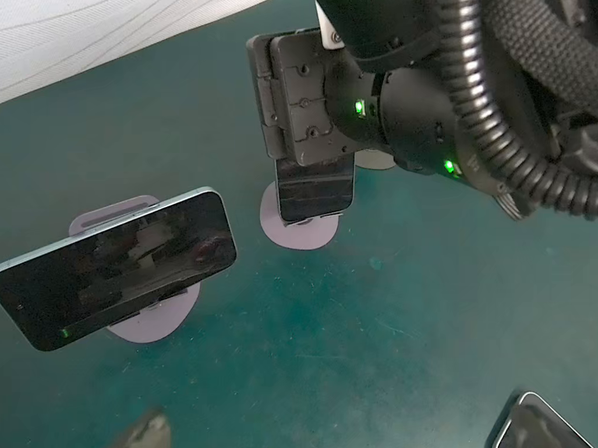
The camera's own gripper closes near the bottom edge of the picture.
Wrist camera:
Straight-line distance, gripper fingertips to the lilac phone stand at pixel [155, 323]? That's about 29.7 cm.
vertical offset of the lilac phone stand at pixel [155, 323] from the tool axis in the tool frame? Move the gripper 14.8 cm down.
